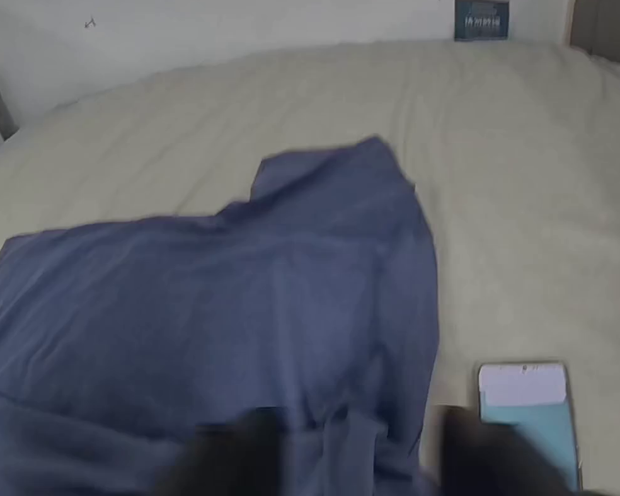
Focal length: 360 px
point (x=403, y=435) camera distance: 20.0 cm
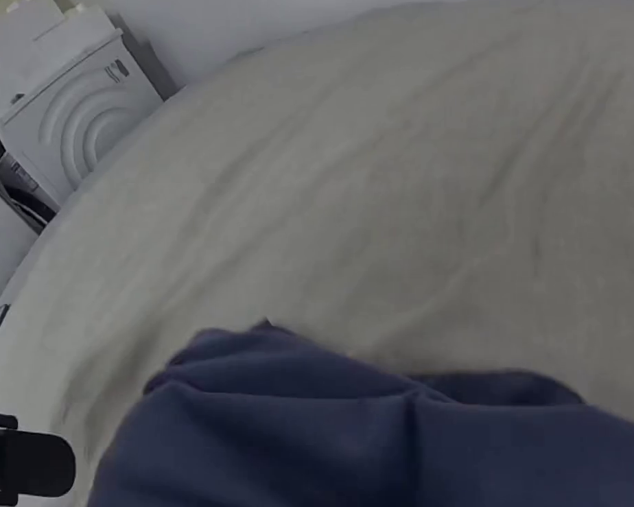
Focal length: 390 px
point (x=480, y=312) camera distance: 15.3 cm
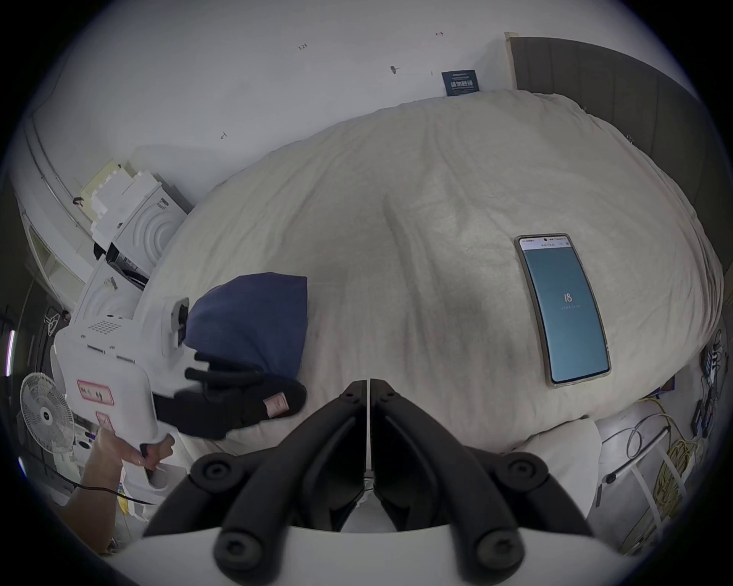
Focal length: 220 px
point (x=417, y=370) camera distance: 18.4 cm
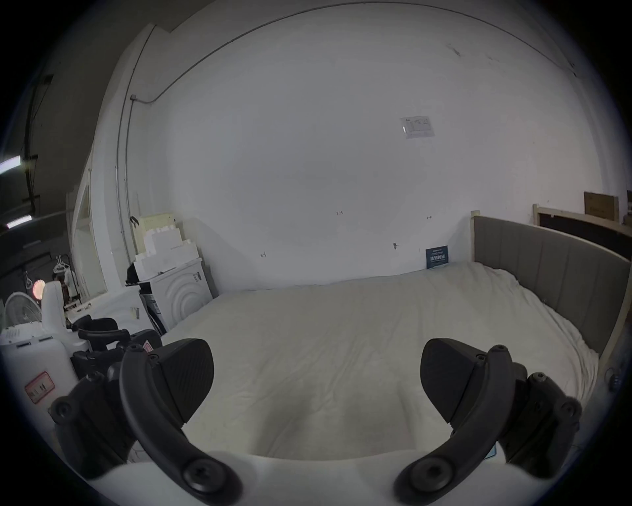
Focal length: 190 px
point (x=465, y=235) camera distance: 105.9 cm
